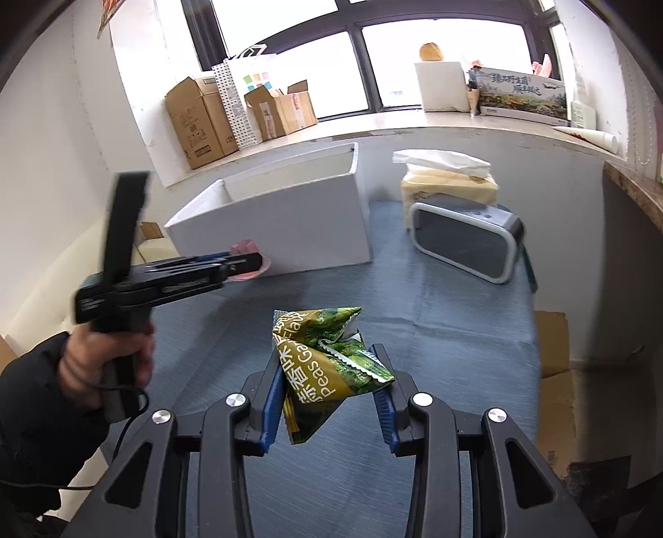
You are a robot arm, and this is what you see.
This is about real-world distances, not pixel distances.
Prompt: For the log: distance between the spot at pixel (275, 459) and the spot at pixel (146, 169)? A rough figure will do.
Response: 1.15 m

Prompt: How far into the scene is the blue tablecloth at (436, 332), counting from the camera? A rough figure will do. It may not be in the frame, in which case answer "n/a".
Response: 0.22 m

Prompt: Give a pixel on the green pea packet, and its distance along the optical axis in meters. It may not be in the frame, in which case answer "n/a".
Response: (332, 364), 0.09 m

